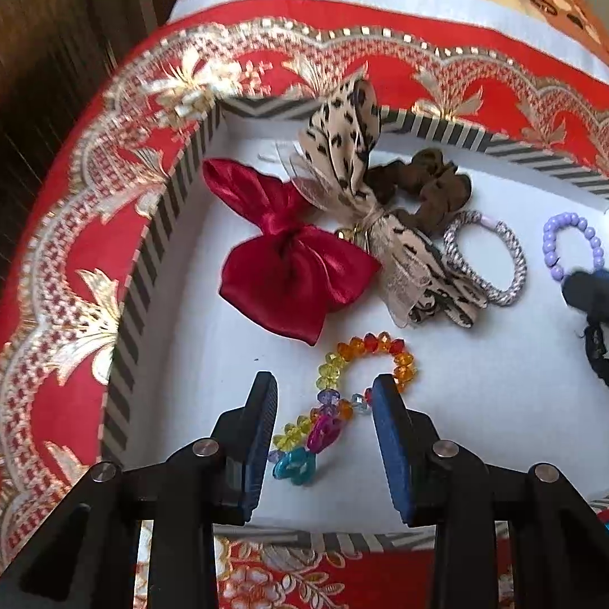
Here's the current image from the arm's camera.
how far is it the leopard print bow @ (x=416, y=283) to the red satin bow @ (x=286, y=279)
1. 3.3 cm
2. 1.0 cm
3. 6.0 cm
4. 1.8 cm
3.
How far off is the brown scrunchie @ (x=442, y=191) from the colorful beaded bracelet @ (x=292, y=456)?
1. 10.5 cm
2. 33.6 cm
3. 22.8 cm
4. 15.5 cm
4.
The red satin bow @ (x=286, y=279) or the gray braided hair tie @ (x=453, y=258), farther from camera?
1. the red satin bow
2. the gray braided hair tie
2.
